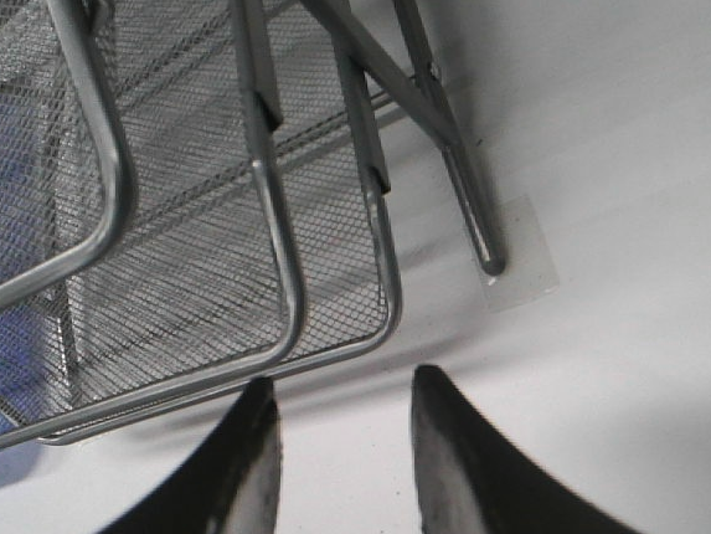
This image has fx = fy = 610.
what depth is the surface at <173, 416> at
About 35.3cm
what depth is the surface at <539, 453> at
About 23.4cm
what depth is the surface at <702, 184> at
About 21.9cm
